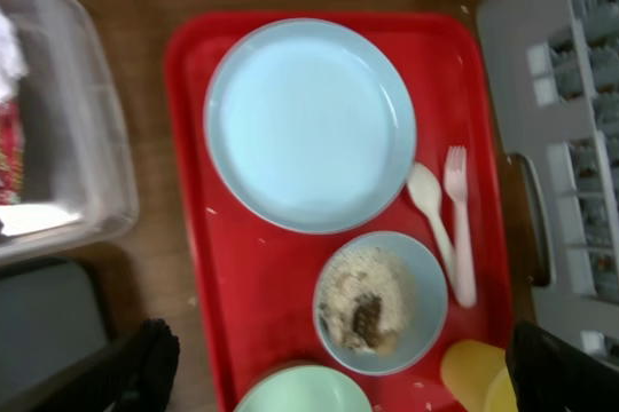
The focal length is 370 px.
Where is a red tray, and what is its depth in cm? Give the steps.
Position in the image: (258, 262)
Opposite edges: (188, 229), (497, 193)
Size in the image = sqrt((497 - 188)^2 + (229 - 193)^2) = 311 px
Real size: about 29.9 cm
Distance from the camera = focal length * real size / size in the image = 370 * 29.9 / 311 = 35.6 cm
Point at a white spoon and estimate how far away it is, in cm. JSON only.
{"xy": [424, 187], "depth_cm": 36.5}
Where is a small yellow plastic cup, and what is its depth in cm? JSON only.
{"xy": [475, 375], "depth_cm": 32.4}
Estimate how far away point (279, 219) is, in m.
0.316
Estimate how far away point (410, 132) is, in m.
0.348
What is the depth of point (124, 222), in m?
0.295
